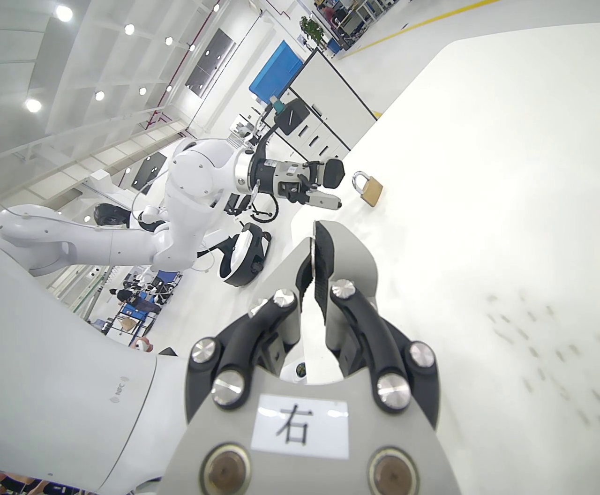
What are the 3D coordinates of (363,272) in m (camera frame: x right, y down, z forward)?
(0.026, 0.015, 0.098)

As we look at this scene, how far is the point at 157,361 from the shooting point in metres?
0.372

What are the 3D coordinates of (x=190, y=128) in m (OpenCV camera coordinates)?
(-2.912, -2.742, 5.529)

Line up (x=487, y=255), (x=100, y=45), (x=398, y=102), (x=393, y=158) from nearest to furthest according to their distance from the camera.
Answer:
(x=487, y=255), (x=393, y=158), (x=398, y=102), (x=100, y=45)

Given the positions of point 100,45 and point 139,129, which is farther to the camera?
point 139,129

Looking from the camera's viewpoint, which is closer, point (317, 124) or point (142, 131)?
point (317, 124)

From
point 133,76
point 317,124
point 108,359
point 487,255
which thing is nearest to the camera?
point 487,255

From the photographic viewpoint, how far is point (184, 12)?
4.171 meters

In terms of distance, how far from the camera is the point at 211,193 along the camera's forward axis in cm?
38.2

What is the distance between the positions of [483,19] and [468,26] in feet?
0.475

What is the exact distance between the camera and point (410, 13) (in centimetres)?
312.3

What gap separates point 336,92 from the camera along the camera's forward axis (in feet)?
5.815

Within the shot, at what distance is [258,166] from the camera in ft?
1.197

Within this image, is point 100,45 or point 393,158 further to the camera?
point 100,45

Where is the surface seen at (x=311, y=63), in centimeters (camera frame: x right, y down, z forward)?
(5.0, -129.5, 163.7)

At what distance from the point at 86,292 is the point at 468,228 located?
5.855 m

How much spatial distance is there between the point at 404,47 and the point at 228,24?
446.6 cm

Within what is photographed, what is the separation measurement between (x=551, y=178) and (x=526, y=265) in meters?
0.091

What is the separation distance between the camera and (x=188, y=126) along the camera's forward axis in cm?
551.1

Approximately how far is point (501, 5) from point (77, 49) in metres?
5.114

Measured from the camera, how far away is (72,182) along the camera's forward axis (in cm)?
361.0

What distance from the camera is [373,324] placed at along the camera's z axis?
0.244 feet

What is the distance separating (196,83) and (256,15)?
2.056 meters
